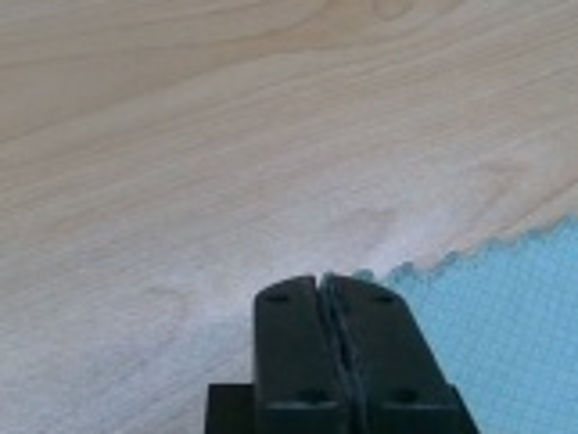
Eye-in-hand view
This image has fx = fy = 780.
Tell me the distance from the viewpoint to the spot at pixel x=303, y=356. (Unit: inches)
Answer: 3.5 inches
Tell me the distance from the viewpoint to the spot at pixel x=213, y=34. (Unit: inches)
Answer: 7.8 inches
Tell me the distance from the viewpoint to the spot at pixel x=515, y=41. (Unit: inches)
Answer: 8.5 inches
